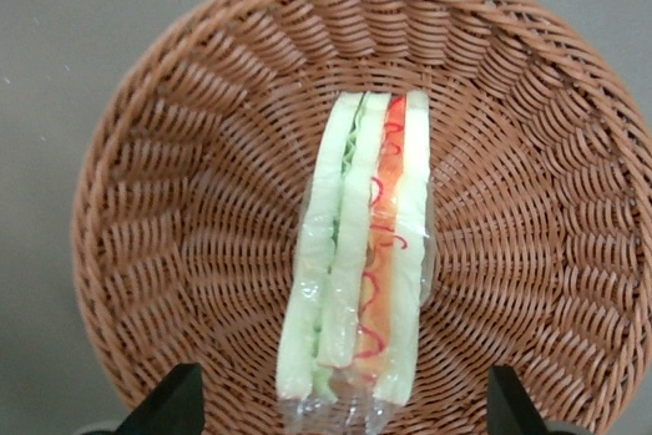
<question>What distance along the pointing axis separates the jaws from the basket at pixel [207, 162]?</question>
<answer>11.8 cm</answer>
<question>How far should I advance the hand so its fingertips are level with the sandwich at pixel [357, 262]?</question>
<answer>2.6 cm</answer>
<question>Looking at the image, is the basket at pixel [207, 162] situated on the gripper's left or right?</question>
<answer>left</answer>
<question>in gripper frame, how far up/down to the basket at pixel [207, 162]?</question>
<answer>6.5 cm up</answer>
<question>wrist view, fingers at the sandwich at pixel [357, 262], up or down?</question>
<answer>up</answer>
